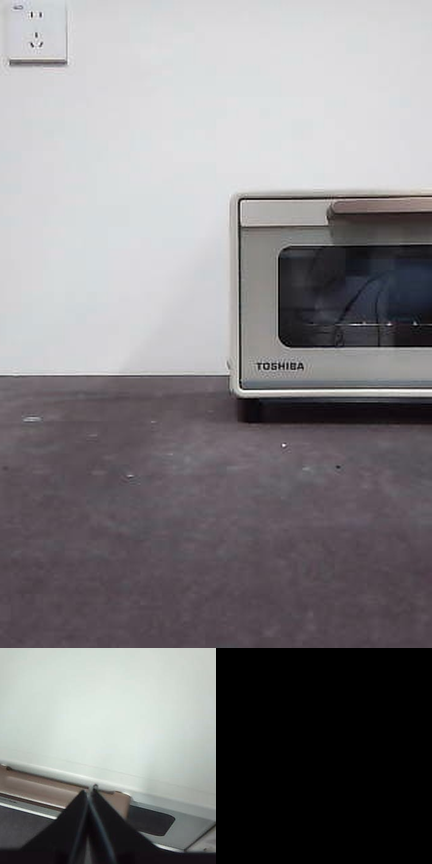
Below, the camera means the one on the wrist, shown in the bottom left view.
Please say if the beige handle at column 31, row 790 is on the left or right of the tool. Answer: Left.
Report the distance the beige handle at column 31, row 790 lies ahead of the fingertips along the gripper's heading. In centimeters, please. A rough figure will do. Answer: 10 centimeters.
